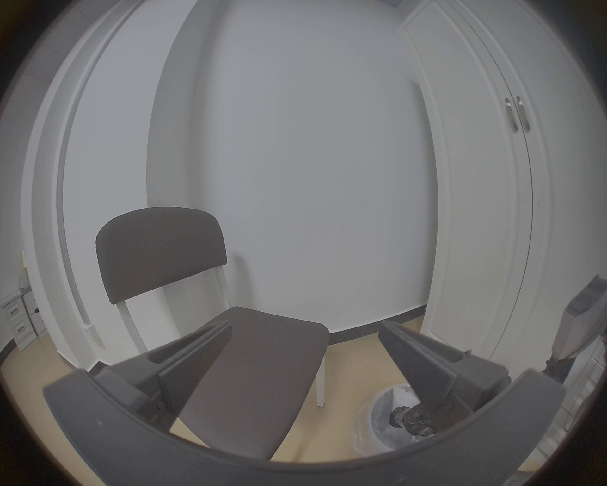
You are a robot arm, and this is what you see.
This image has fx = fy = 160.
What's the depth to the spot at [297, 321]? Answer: It's about 0.457 metres away.
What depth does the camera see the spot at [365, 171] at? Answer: Maybe 0.708 metres.
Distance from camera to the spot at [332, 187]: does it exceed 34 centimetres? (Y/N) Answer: Y
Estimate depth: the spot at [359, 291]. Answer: Somewhere near 0.823 metres.
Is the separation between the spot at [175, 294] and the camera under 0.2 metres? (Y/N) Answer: N
